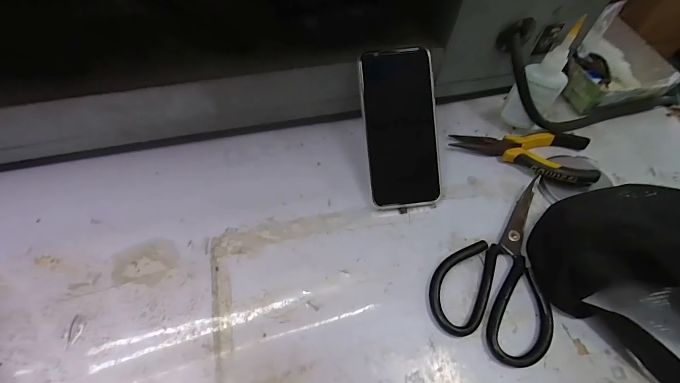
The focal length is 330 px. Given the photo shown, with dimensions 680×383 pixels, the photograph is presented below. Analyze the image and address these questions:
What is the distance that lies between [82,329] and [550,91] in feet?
1.715

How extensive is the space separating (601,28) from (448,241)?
342 mm

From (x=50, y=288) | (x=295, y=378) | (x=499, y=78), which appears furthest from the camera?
(x=499, y=78)

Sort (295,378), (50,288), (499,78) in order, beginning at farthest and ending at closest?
(499,78)
(50,288)
(295,378)

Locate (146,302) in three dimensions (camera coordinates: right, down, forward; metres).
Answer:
(-0.175, 0.100, 0.301)

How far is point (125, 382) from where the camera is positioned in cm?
26.7

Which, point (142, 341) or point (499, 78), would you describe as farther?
point (499, 78)

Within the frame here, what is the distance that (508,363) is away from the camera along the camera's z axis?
0.275 metres

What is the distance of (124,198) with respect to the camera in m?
0.360

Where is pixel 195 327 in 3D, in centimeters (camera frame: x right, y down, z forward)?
(-12.6, 11.9, 29.0)

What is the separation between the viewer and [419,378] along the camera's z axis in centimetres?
27.2

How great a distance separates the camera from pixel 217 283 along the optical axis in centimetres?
31.2

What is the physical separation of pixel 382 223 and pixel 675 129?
1.368 feet

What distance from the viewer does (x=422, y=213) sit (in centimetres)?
35.7

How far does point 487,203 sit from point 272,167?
0.245 m

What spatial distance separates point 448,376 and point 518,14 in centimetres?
36.3

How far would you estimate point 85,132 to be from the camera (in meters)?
0.345

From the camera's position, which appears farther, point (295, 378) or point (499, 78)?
point (499, 78)

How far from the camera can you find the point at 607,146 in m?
0.403

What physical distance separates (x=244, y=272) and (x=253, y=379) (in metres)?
0.092

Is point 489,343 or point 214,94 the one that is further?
point 214,94

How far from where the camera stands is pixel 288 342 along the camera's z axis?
286mm

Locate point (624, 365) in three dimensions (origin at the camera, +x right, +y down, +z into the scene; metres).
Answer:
(0.238, 0.146, 0.278)
